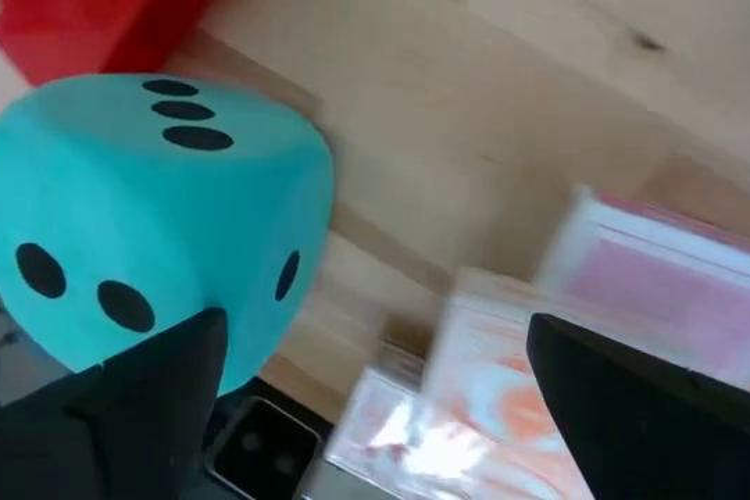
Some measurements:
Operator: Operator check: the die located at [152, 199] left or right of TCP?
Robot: left
